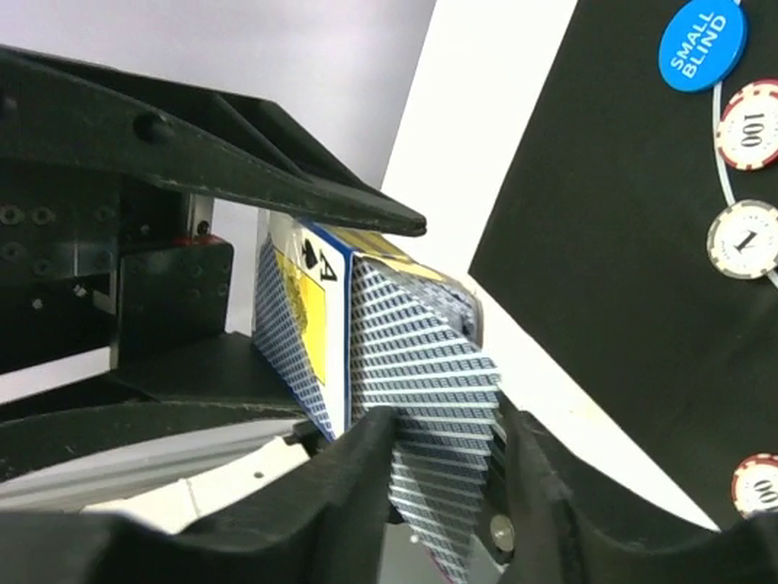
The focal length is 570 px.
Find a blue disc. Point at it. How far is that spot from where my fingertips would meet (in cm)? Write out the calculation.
Where the fingertips would meet: pixel (450, 418), depth ≈ 14.9 cm
Blue disc: pixel (704, 37), depth ≈ 31.5 cm
Ahead = object depth - fingertip depth = 31.5 - 14.9 = 16.6 cm
Right of the fingertips ≈ 13.8 cm
Down from the fingertips ≈ -19.1 cm
Straight-line distance = √(ahead² + right² + down²) = √(16.6² + 13.8² + (-19.1)²) = 28.8 cm
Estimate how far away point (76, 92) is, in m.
0.13
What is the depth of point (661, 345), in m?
0.36
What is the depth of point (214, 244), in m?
0.21
